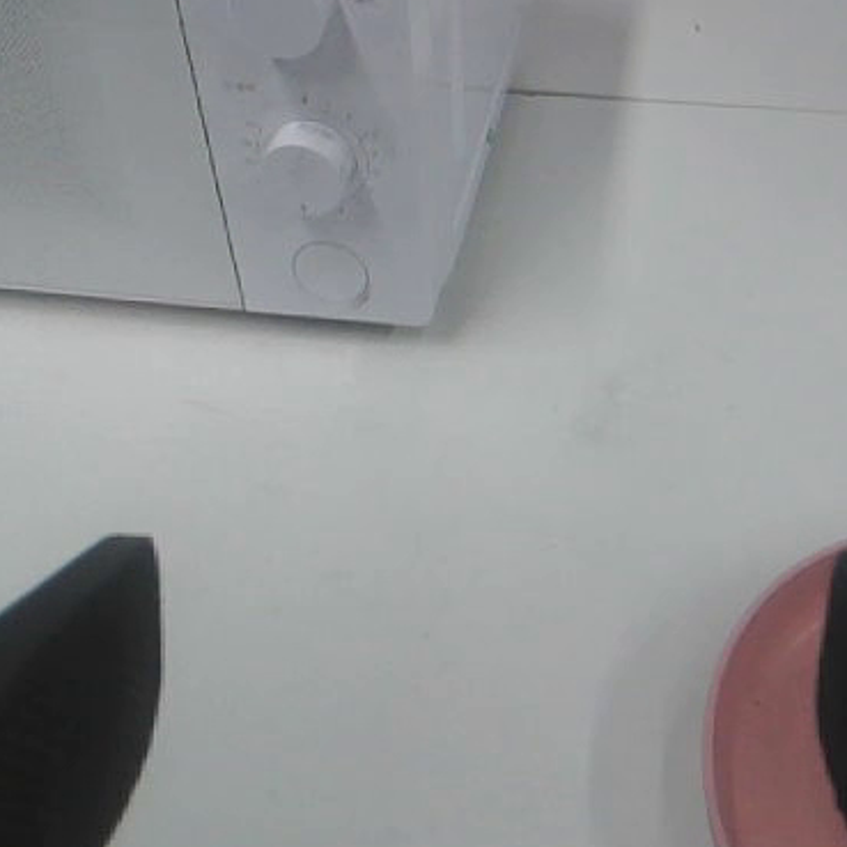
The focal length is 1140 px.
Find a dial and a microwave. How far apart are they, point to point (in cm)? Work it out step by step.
Dial: pixel (311, 161), depth ~ 47.1 cm
Microwave: pixel (143, 58), depth ~ 46.9 cm
Difference in the image plane ~ 7.9 cm
Depth difference = 47.1 - 46.9 = 0.2 cm
Total distance = sqrt(difference in the image plane**2 + depth difference**2) = sqrt(7.9**2 + 0.2**2) = 7.9 cm
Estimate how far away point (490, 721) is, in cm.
41.3
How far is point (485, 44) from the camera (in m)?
0.611
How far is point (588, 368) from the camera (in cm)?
54.5
